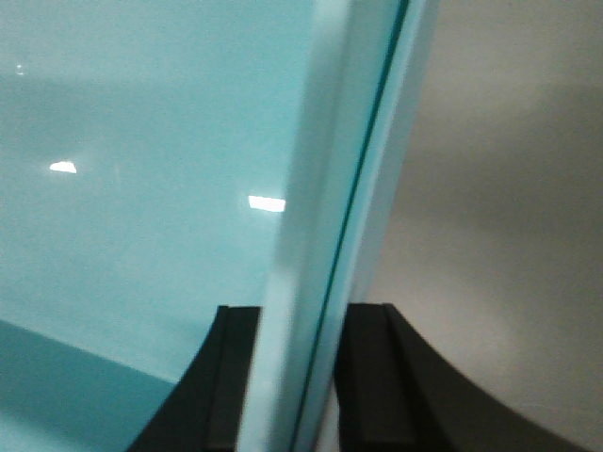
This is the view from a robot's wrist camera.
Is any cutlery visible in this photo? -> No, none is visible.
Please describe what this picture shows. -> The picture shows a close-up of a glossy, pale blue-green object with a raised rim, with two black gripper fingers at the bottom edge and a plain greyish surface to the right.
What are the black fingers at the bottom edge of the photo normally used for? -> Grasping and holding objects.
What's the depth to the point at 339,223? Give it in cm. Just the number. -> 9.3
